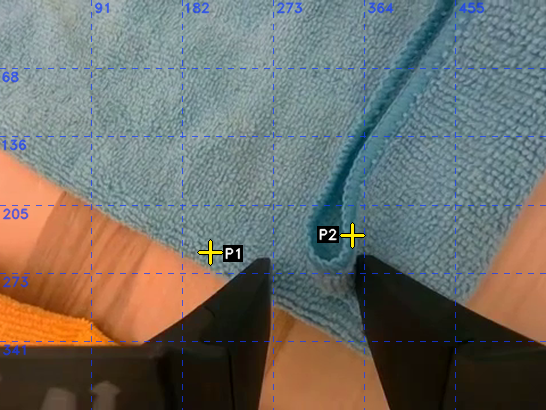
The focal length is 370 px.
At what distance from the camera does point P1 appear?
Around 12.5 cm.

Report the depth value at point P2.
Around 11.3 cm.

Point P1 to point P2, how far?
Around 4.7 cm.

